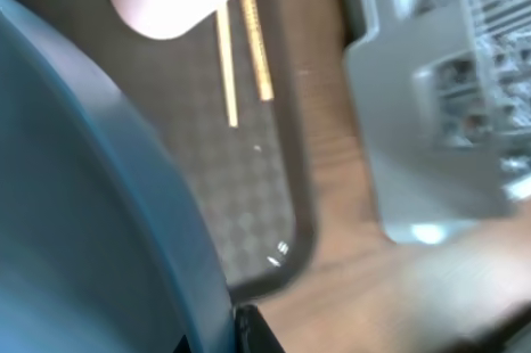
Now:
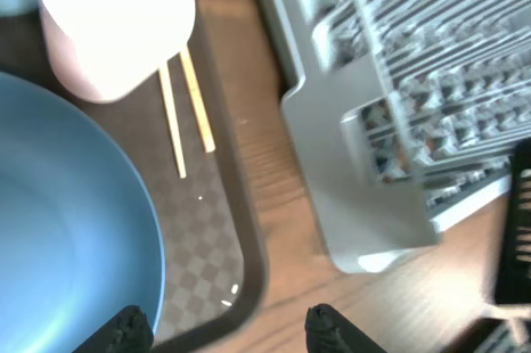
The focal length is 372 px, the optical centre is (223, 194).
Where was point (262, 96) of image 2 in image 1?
[324, 46]
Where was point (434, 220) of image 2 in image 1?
[509, 189]
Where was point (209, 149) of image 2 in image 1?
[266, 98]
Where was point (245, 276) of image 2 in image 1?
[295, 235]
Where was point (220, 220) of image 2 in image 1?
[273, 175]
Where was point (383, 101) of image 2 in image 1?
[467, 56]
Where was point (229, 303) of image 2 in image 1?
[276, 261]
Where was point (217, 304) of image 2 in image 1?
[263, 261]
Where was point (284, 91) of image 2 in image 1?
[348, 42]
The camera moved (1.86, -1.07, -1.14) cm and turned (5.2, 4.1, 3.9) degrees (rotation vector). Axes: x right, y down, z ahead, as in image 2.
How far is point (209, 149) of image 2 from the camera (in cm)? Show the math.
Same point in image 1: (266, 98)
Lens distortion: small
With the camera's turn undone = (266, 98) rotated by (-5.2, -4.1, -3.9) degrees = (233, 132)
Shift in x = 233 - 209 = 24 px
Pixels from centre = 233 - 223 = 10 px
Depth = (focal length · move right - pixels from centre · move ahead) / shift = (372 · 1.86 - 10 · (-1.14)) / 24 = (691.92 - (-11.4)) / 24 = 703.32 / 24 = 29.3 cm
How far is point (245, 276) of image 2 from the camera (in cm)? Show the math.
Same point in image 1: (295, 235)
Lens distortion: small
With the camera's turn undone = (295, 235) rotated by (-5.2, -4.1, -3.9) degrees = (272, 265)
Shift in x = 272 - 245 = 27 px
Pixels from centre = 272 - 223 = 49 px
Depth = (focal length · move right - pixels from centre · move ahead) / shift = (372 · 1.86 - 49 · (-1.14)) / 27 = (691.92 - (-55.86)) / 27 = 747.78 / 27 = 27.7 cm
